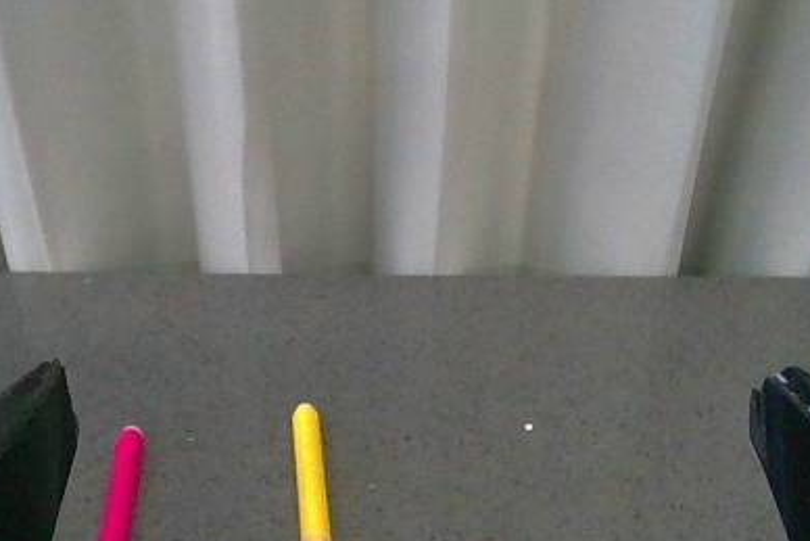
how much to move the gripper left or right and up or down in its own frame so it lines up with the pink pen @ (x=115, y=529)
121 mm left, 290 mm down
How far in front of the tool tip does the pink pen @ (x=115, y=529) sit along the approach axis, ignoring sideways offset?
210 mm
